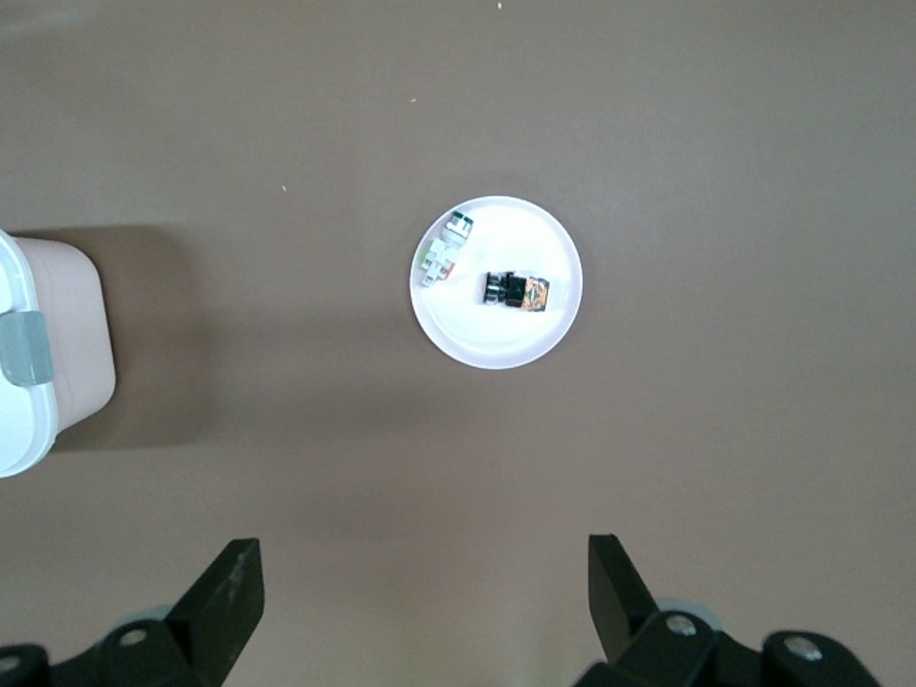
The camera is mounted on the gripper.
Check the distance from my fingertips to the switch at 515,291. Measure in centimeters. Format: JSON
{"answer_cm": 44.6}

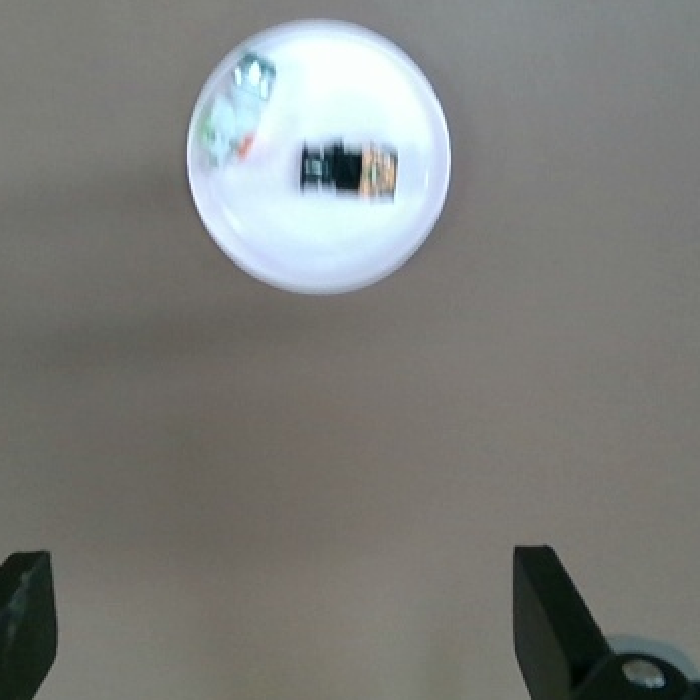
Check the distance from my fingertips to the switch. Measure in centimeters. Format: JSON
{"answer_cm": 41.0}

